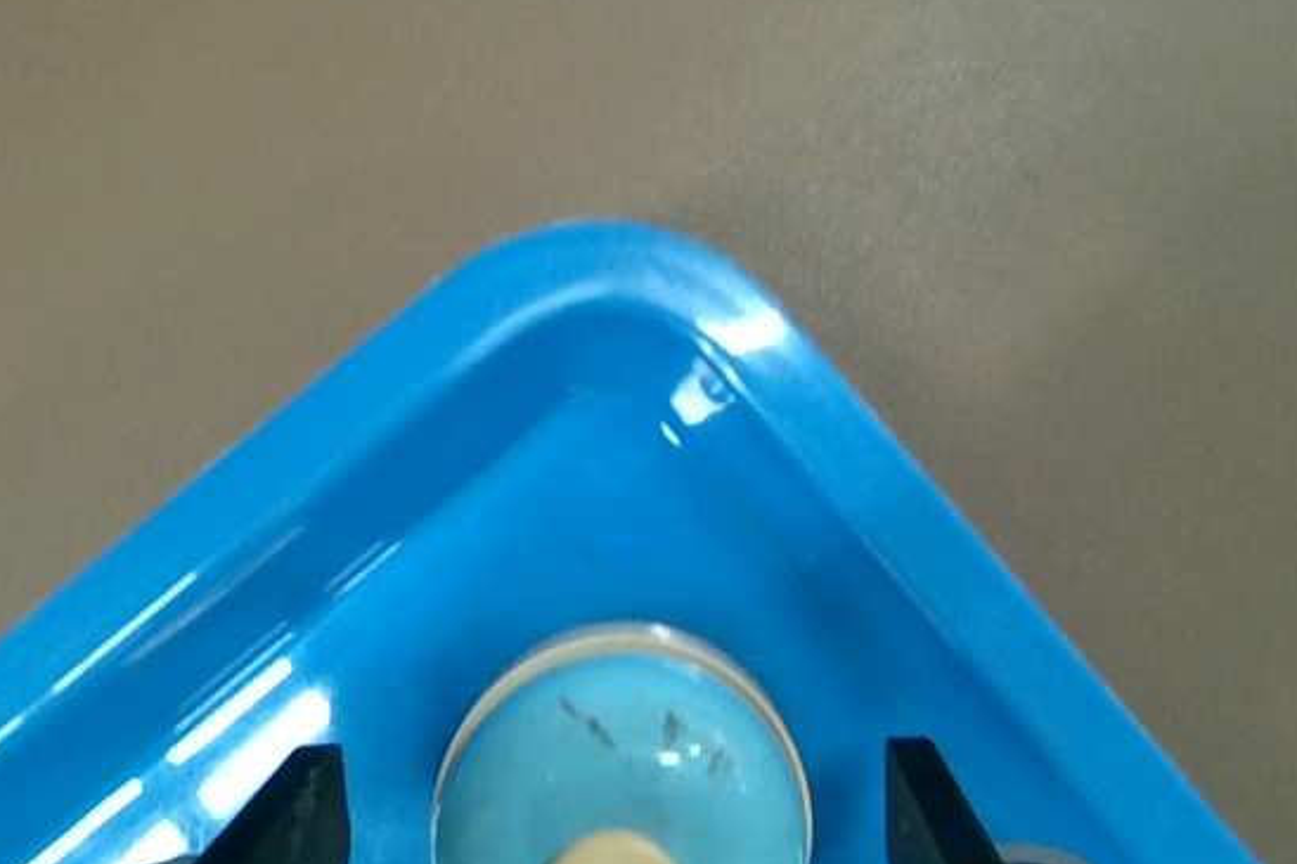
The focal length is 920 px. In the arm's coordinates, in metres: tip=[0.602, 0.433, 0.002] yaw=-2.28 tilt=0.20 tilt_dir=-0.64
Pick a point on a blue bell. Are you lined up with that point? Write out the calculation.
Blue bell: at (621, 810)
Where the gripper would land: (614, 758)
Gap right in the picture ~ 0.004 m
Gap up in the picture ~ 0.000 m
Picture right, in the arm's axes = (cos(yaw), sin(yaw)) = (cos(-2.28), sin(-2.28)) = (-0.651, -0.759)
Picture up, in the arm's axes = (-sin(yaw), cos(yaw)) = (0.759, -0.651)
Move = gap right * picture right + gap up * picture up = 0.004 * (-0.651, -0.759) + 0.000 * (0.759, -0.651) = (-0.003, -0.003) m
Target = tip + move = (0.602, 0.433) + (-0.003, -0.003) = (0.599, 0.430) m
Length of the move = sqrt((-0.003)**2 + (-0.003)**2) = 0.004 m
Lined up (within 0.02 m)? 0.004 < 0.02, so yes
